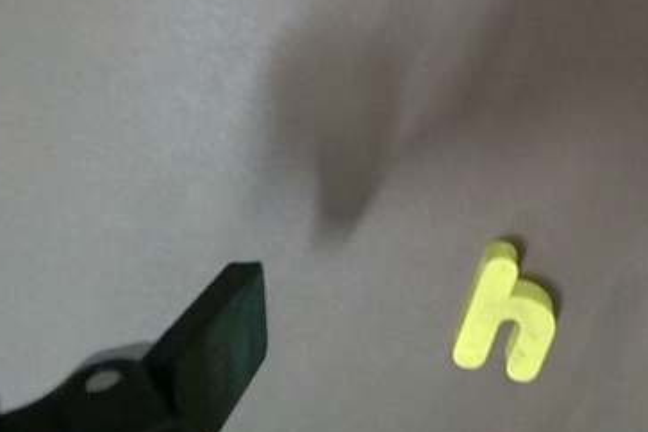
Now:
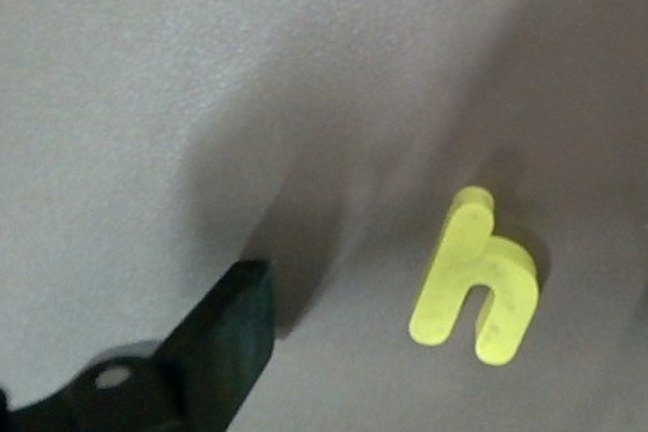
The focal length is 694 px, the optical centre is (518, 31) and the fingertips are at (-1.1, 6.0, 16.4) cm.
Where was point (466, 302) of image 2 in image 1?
[498, 334]
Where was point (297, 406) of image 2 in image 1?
[362, 418]
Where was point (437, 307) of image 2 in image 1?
[475, 339]
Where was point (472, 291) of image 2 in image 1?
[502, 325]
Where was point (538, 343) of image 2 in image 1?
[556, 361]
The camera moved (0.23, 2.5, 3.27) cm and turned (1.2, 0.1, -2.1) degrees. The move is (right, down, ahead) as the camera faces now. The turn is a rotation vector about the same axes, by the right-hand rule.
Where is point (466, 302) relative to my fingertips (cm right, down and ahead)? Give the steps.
Match in image 1: (498, 334)
Lens distortion: small
With the camera's turn undone = (498, 334) rotated by (-1.2, -0.1, 2.1) degrees = (485, 351)
Shift in y = 351 - 302 = 49 px
Pixels from centre = 351 - 31 = 320 px
Depth = (focal length * move down - pixels from centre * move ahead) / shift = (694 * 2.5 - 320 * 3.27) / 49 = (1735 - 1046.4) / 49 = 688.6 / 49 = 14.1 cm
Right of the camera = (x - centre x) * depth / focal length = (466 - 518) * 14.1 / 694 = -1.1 cm
Down from the camera = (y - centre y) * depth / focal length = (302 - 31) * 14.1 / 694 = 5.5 cm
Offset = (right, down, depth) - fingertips = (-1.1, 5.5, 14.1) - (-1.1, 6.0, 16.4) = (0.0, -0.5, -2.3) cm
Would closing now pinch that exact spot? yes
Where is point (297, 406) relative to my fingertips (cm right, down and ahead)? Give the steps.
Match in image 1: (362, 418)
Lens distortion: small
With the camera's turn undone = (362, 418) rotated by (-1.2, -0.1, 2.1) degrees = (344, 431)
Shift in x = 344 - 297 = 47 px
Pixels from centre = 344 - 518 = -174 px
Depth = (focal length * move right - pixels from centre * move ahead) / shift = (694 * 0.23 - (-174) * 3.27) / 47 = (159.62 - (-568.98)) / 47 = 728.6 / 47 = 15.5 cm
Right of the camera = (x - centre x) * depth / focal length = (297 - 518) * 15.5 / 694 = -4.9 cm
Down from the camera = (y - centre y) * depth / focal length = (406 - 31) * 15.5 / 694 = 8.4 cm
Offset = (right, down, depth) - fingertips = (-4.9, 8.4, 15.5) - (-1.1, 6.0, 16.4) = (-3.8, 2.4, -0.9) cm
Would closing now pinch that exact spot? no
